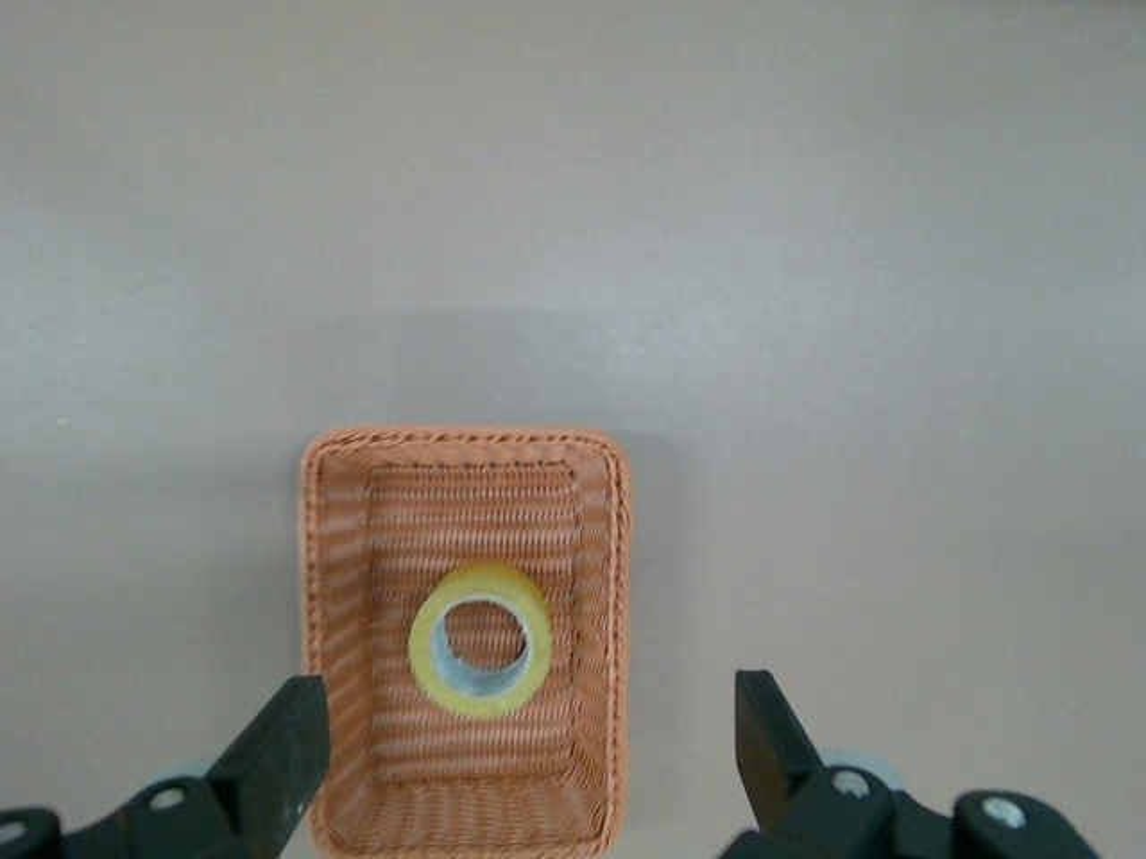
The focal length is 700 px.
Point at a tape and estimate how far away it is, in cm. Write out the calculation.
Location: (478, 693)
Opposite edges: (449, 709), (518, 572)
Span in the image = sqrt((518 - 449)^2 + (709 - 572)^2) = 153 px
Real span: about 11.9 cm
Distance from the camera = focal length * real span / span in the image = 700 * 11.9 / 153 = 54.4 cm
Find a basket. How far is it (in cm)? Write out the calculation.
Location: (403, 501)
Opposite edges: (305, 643), (625, 643)
Span in the image = 625 - 305 = 320 px
Real span: about 24.2 cm
Distance from the camera = focal length * real span / span in the image = 700 * 24.2 / 320 = 52.9 cm
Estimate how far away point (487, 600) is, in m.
0.53
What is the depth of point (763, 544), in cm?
58.5
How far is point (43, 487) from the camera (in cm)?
55.9
